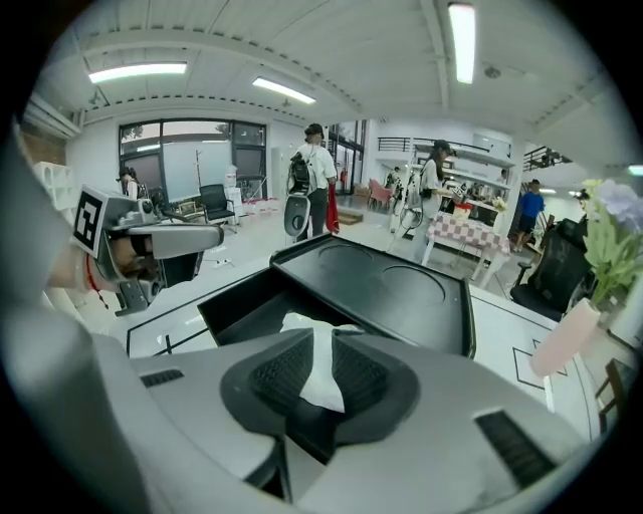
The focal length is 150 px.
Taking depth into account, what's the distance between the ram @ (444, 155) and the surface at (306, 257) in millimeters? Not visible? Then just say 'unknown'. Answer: unknown
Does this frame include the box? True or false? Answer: true
